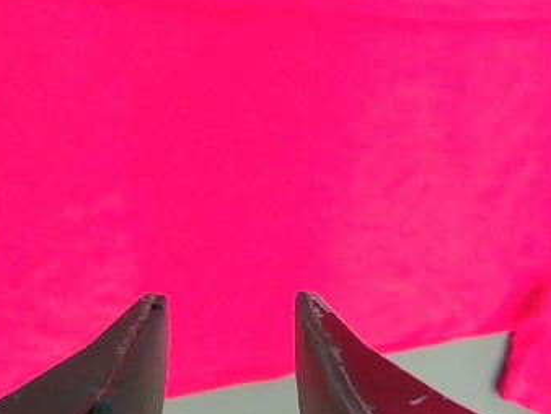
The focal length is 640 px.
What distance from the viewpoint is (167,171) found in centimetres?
30.0

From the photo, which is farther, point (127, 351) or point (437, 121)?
point (437, 121)

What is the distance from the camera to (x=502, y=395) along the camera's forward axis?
455mm

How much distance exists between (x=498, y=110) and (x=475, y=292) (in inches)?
4.62

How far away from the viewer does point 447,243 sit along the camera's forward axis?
0.403 meters

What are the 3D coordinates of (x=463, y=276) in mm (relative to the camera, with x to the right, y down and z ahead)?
(120, 45, 416)

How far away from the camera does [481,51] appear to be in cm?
38.9

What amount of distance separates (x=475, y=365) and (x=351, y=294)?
12.8cm

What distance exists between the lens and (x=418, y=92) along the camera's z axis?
370mm

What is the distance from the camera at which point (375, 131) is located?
1.180 feet

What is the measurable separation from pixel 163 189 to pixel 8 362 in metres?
0.106

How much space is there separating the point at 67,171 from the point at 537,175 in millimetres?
308

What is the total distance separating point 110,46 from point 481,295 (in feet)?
0.943

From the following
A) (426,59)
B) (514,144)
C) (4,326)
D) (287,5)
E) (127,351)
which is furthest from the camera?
(514,144)

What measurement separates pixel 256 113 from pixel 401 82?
3.67 inches

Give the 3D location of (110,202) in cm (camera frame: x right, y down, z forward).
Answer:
(-7.6, -0.2, 28.9)

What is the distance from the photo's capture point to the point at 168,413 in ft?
1.067

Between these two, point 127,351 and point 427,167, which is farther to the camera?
point 427,167

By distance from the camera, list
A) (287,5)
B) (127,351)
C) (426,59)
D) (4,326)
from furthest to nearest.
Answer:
1. (426,59)
2. (287,5)
3. (4,326)
4. (127,351)

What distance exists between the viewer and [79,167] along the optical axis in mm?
279

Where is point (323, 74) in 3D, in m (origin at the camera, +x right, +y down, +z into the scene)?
(0.024, -0.069, 0.336)

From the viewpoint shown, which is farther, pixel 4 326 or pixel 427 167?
pixel 427 167

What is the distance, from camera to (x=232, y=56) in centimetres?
30.8
